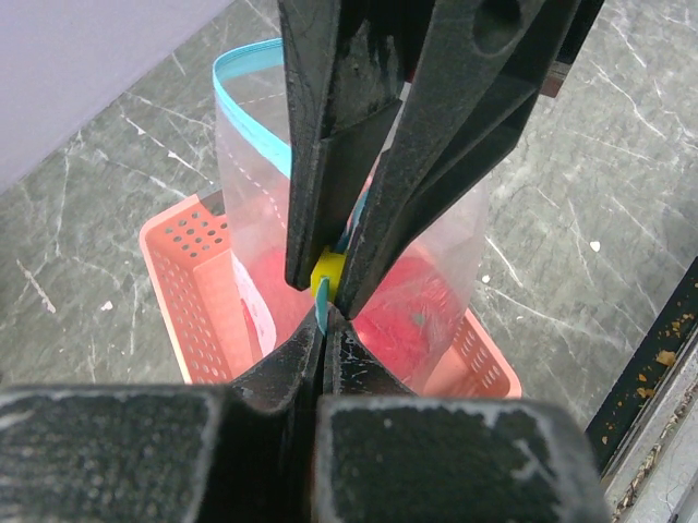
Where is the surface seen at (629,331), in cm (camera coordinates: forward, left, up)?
(36.0, -24.0, -5.8)

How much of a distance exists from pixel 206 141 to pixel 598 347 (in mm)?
491

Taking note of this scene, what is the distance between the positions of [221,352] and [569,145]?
1.363 ft

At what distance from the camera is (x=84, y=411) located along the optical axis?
34 mm

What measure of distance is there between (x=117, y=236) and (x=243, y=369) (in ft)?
0.790

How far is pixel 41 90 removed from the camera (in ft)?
1.782

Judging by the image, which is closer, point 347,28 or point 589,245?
point 347,28

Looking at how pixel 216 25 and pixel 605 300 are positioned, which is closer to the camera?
pixel 605 300

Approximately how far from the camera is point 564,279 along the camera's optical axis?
0.389m

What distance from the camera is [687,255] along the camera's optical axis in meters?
0.379

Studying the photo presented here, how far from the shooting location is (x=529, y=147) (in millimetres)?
457

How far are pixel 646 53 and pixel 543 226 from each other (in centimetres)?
26.4

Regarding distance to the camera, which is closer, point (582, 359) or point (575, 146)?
point (582, 359)

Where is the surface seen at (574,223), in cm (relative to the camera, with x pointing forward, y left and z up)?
(41.0, -21.9, 3.9)

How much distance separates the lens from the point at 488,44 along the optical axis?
0.249 ft

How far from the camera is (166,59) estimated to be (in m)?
0.633

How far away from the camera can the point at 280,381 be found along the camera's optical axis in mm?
82

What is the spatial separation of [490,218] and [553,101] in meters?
0.171

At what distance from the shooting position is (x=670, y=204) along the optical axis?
40.3 cm

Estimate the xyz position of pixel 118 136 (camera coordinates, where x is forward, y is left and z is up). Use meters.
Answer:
(0.577, 0.313, 0.174)

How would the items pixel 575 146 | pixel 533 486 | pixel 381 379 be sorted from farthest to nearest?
pixel 575 146 > pixel 381 379 > pixel 533 486

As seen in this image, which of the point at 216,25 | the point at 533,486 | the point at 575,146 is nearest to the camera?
the point at 533,486

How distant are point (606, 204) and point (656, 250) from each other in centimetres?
6.0
